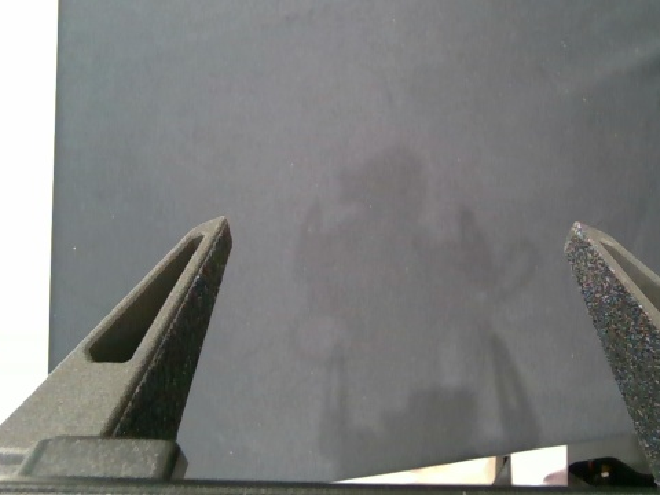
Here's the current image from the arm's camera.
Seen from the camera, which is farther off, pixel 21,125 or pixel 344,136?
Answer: pixel 21,125
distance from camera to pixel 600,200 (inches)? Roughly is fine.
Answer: 11in
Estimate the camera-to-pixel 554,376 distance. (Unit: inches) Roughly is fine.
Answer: 10in
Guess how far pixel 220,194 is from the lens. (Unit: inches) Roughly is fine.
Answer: 13in
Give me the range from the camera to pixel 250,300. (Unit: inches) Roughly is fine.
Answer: 12in
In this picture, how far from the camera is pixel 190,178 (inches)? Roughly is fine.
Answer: 14in
